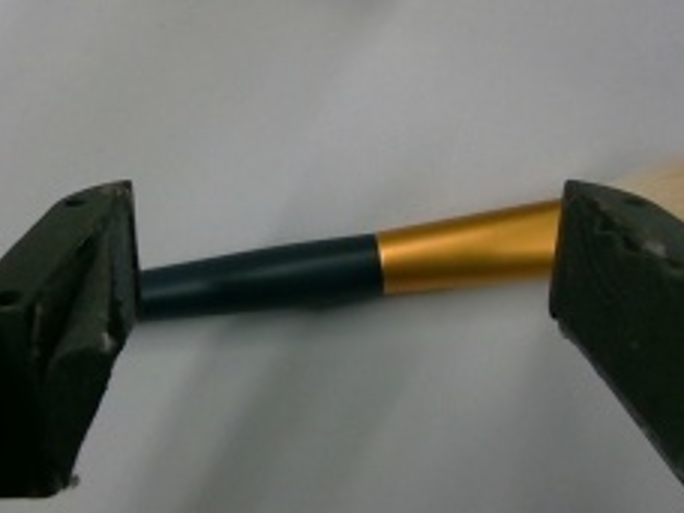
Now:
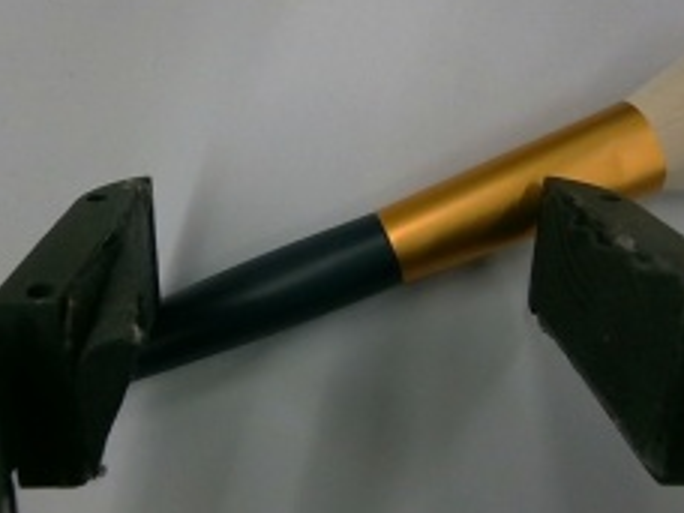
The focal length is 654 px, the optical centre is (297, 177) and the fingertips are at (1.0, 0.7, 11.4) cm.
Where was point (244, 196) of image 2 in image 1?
[275, 207]
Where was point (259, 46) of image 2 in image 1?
[311, 96]
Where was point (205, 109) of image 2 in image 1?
[256, 138]
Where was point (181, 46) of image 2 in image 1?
[250, 87]
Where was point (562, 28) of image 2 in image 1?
[557, 125]
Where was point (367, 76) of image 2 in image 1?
[392, 133]
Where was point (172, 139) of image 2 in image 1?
[224, 157]
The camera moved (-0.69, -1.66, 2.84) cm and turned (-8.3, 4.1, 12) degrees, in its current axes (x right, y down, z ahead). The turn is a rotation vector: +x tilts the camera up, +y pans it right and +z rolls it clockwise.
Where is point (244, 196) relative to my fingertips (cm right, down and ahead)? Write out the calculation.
In image 1: (275, 207)
Lens distortion: small
Without the rotation = (275, 207) rotated by (8.3, -4.1, -12) degrees = (225, 121)
Shift in y = 121 - 196 = -75 px
Pixels from centre = 121 - 177 = -56 px
Depth = (focal length * move down - pixels from centre * move ahead) / shift = (654 * (-1.66) - (-56) * 2.84) / (-75) = (-1085.64 - (-159.04)) / (-75) = -926.6 / (-75) = 12.4 cm
Right of the camera = (x - centre x) * depth / focal length = (244 - 297) * 12.4 / 654 = -1.0 cm
Down from the camera = (y - centre y) * depth / focal length = (196 - 177) * 12.4 / 654 = 0.4 cm
Offset = (right, down, depth) - fingertips = (-1.0, 0.4, 12.4) - (1.0, 0.7, 11.4) = (-2.0, -0.3, 1.0) cm
Between the fingers? maybe
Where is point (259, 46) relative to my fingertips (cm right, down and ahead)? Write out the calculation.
In image 1: (311, 96)
Lens distortion: small
Without the rotation = (311, 96) rotated by (8.3, -4.1, -12) degrees = (236, 2)
Shift in y = 2 - 46 = -44 px
Pixels from centre = 2 - 177 = -175 px
Depth = (focal length * move down - pixels from centre * move ahead) / shift = (654 * (-1.66) - (-175) * 2.84) / (-44) = (-1085.64 - (-497)) / (-44) = -588.64 / (-44) = 13.4 cm
Right of the camera = (x - centre x) * depth / focal length = (259 - 297) * 13.4 / 654 = -0.8 cm
Down from the camera = (y - centre y) * depth / focal length = (46 - 177) * 13.4 / 654 = -2.7 cm
Offset = (right, down, depth) - fingertips = (-0.8, -2.7, 13.4) - (1.0, 0.7, 11.4) = (-1.8, -3.4, 2.0) cm
Between the fingers? no
